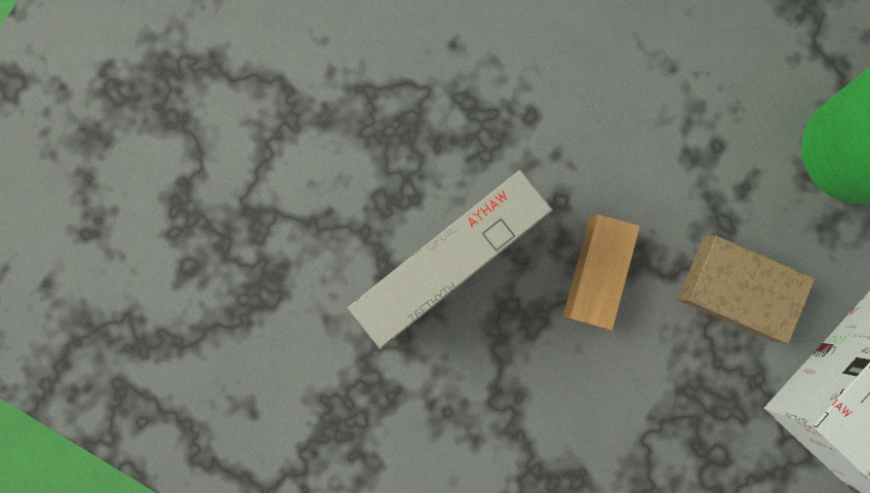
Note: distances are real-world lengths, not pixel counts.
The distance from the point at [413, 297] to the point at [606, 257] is 119 mm.
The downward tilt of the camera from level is 87 degrees.
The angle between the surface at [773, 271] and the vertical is 90 degrees.
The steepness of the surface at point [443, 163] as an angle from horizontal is 0 degrees.
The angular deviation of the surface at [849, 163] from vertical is 8 degrees.
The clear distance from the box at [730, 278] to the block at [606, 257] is 37 mm.
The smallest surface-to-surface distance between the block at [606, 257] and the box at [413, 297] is 31 mm.
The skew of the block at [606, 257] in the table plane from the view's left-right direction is 74 degrees.
